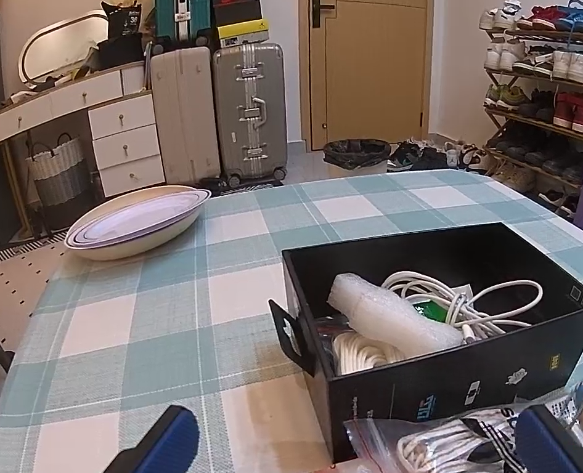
Please compare the spot at (x=506, y=114) and the spot at (x=405, y=130) and say which is nearer to the camera.
Answer: the spot at (x=506, y=114)
Estimate how far from the lens the spot at (x=487, y=185) is.
Answer: 0.57m
I want to know how far the spot at (x=421, y=77) is from the camera.
Answer: 2.45m
Where along the depth axis is the spot at (x=548, y=273), counting from the camera?
Answer: 0.22m
Estimate the real-world distance between the spot at (x=332, y=60) and the spot at (x=506, y=114).
Answer: 1.19m
Which is farther from the spot the photo was taken from, the spot at (x=332, y=60) or the spot at (x=129, y=167)?
Answer: the spot at (x=332, y=60)
